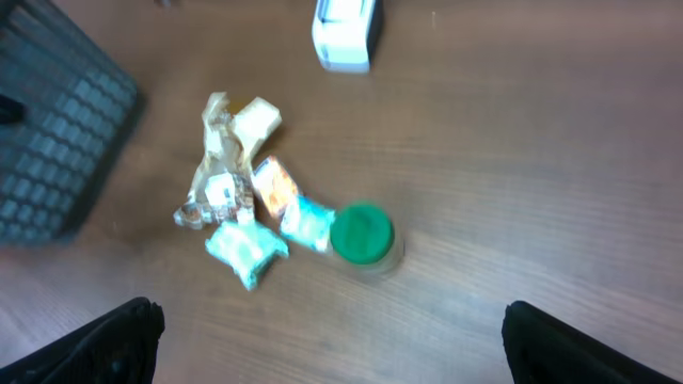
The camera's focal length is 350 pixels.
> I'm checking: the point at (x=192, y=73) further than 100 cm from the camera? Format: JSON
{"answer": false}
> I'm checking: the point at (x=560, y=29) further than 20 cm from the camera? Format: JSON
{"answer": true}
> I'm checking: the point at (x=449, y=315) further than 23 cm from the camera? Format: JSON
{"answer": true}
